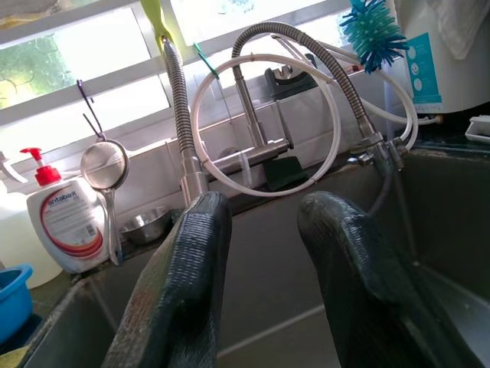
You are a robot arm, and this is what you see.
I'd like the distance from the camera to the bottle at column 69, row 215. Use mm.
431
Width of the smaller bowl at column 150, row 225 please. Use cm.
7.6
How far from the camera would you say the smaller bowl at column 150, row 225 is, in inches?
18.0
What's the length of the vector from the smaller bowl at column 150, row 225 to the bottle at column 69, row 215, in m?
0.112
